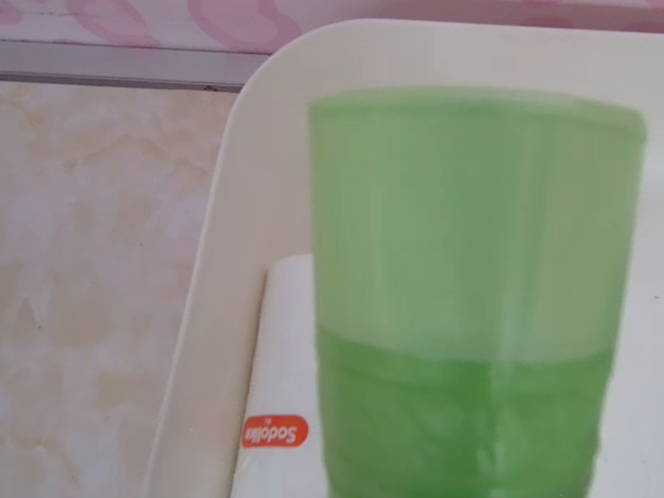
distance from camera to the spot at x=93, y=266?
28.5 cm
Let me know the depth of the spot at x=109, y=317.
27.4 cm
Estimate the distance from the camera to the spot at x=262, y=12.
30.2 cm
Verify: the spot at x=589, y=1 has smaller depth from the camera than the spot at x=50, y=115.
yes
